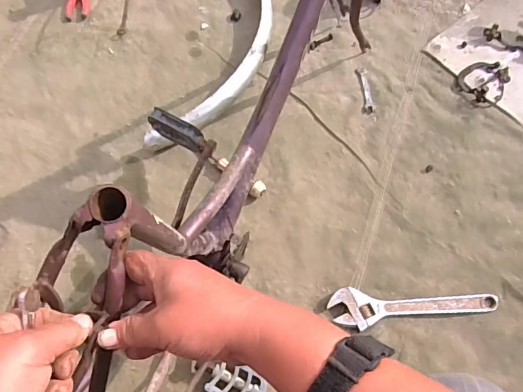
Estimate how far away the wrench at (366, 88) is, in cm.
95.2
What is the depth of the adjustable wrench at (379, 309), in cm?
78.6
